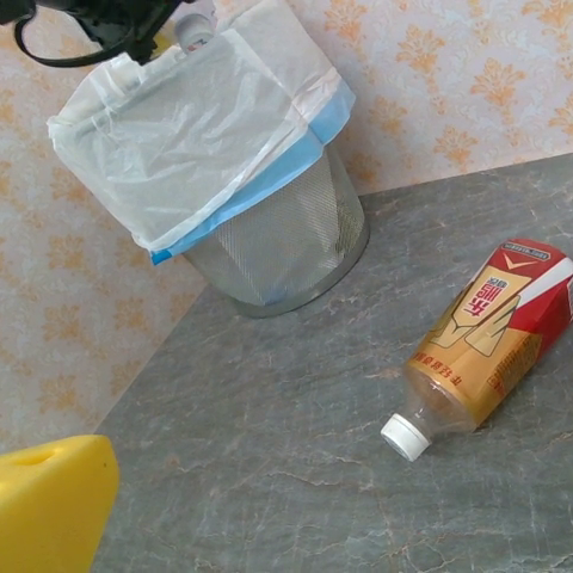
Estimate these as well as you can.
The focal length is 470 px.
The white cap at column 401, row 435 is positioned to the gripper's right.
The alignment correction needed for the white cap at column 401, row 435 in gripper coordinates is 0.036 m right and 0.151 m down.
